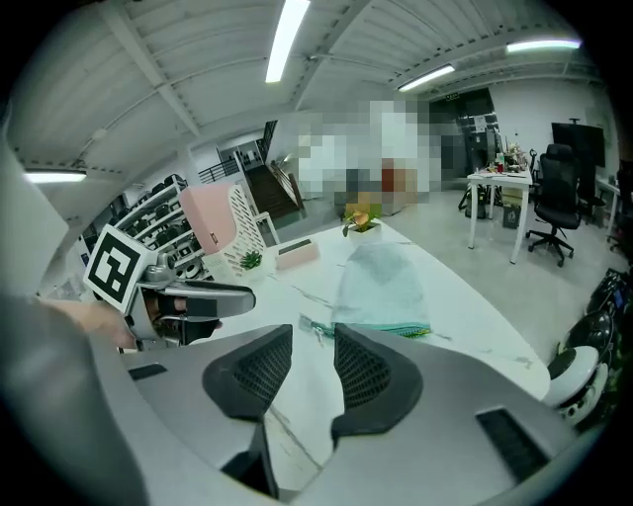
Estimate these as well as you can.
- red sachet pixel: no red sachet in this image
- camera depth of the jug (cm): not in frame
